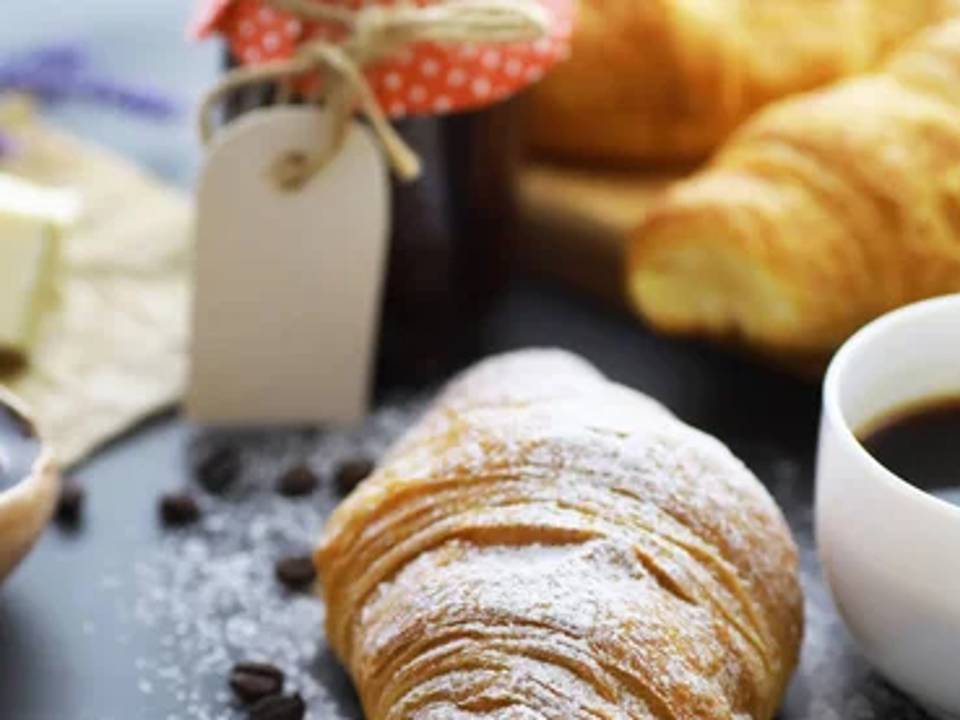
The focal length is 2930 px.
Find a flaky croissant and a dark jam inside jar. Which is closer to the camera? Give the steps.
Flaky croissant: pixel (560, 638), depth: about 56.2 cm
Dark jam inside jar: pixel (443, 237), depth: about 68.6 cm
Depths: 56.2 < 68.6
Answer: flaky croissant
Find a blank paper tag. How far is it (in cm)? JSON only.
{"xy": [287, 276], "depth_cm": 67.3}
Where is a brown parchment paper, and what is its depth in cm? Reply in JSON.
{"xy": [76, 344], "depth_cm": 71.2}
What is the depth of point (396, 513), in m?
0.598
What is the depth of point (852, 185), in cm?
67.2
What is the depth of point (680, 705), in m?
0.562
